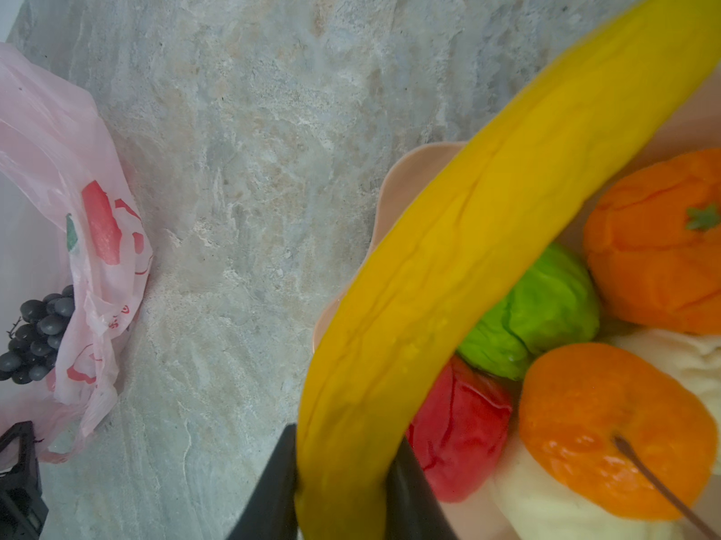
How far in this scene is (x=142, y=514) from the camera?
0.340 m

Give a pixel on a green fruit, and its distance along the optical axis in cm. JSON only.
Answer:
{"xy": [540, 308], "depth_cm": 12.8}

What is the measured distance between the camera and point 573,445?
0.344ft

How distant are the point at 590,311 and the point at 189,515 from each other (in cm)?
40.6

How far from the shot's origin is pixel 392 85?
0.683 ft

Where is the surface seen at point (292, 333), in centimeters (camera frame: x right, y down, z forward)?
(-5.8, 5.0, 25.2)

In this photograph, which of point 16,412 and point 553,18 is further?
point 16,412

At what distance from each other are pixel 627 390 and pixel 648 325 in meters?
0.035

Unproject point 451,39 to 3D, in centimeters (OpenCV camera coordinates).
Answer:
(5.6, -13.6, 19.5)

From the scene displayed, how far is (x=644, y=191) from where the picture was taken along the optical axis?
11.4 centimetres

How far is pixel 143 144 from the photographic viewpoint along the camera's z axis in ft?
0.928

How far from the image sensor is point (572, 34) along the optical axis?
0.177 metres

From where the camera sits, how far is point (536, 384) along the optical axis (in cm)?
11.7

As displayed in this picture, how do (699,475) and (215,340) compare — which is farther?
(215,340)

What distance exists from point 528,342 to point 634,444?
0.139 feet

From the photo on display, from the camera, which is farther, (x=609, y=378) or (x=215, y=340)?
(x=215, y=340)

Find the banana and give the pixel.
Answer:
(493, 224)

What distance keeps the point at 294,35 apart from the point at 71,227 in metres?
0.205

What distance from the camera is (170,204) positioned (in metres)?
0.280
